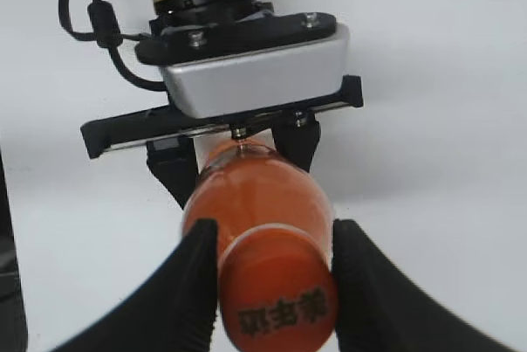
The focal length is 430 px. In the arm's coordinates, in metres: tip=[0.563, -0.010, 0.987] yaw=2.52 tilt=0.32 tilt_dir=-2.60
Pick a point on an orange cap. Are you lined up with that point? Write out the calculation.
Orange cap: at (278, 307)
Spot straight below the gripper: (277, 254)
Offset right in the picture ~ -0.002 m
Offset up in the picture ~ -0.005 m
Picture right, in the arm's axes = (cos(yaw), sin(yaw)) = (cos(2.52), sin(2.52)) = (-0.813, 0.582)
Picture up, in the arm's axes = (-sin(yaw), cos(yaw)) = (-0.582, -0.813)
Move = offset right * picture right + offset up * picture up = -0.002 * (-0.813, 0.582) + (-0.005) * (-0.582, -0.813) = (0.005, 0.003) m
Goal = tip + move = (0.563, -0.010) + (0.005, 0.003) = (0.568, -0.007) m
Length of the move = sqrt(0.005**2 + 0.003**2) = 0.006 m
Lined up (within 0.02 m)? 0.006 < 0.02, so yes
